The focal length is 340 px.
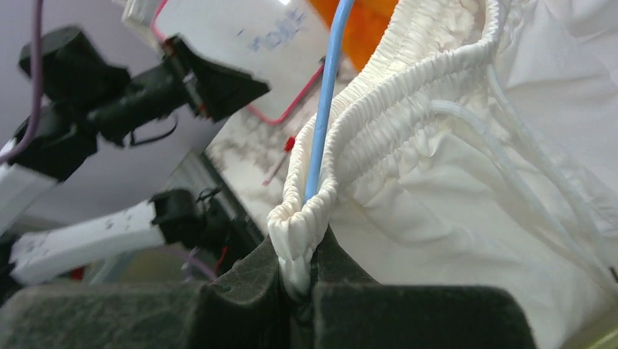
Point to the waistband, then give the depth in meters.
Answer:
[353, 136], 0.152 meters

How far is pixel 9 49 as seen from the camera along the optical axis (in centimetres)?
58.5

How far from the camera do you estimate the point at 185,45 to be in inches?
14.69

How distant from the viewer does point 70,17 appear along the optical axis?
0.60 meters

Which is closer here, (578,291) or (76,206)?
(578,291)

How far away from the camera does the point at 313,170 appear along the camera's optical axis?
118 millimetres

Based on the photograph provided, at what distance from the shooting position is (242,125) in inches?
30.43

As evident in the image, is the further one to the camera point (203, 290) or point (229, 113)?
point (229, 113)

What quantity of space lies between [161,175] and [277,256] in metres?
0.84

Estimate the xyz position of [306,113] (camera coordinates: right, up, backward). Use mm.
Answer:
(-4, 119, -665)

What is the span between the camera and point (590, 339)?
20.6cm

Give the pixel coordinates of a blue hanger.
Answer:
(327, 97)

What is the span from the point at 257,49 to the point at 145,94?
0.981ft

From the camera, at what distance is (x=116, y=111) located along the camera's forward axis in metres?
0.40

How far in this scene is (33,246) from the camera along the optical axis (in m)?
0.51

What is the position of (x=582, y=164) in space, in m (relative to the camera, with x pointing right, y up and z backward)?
(0.183, 0.007, -0.222)

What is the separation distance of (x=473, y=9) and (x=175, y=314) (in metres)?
0.21

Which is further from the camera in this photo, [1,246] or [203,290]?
[1,246]

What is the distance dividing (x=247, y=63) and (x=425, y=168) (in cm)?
54.0
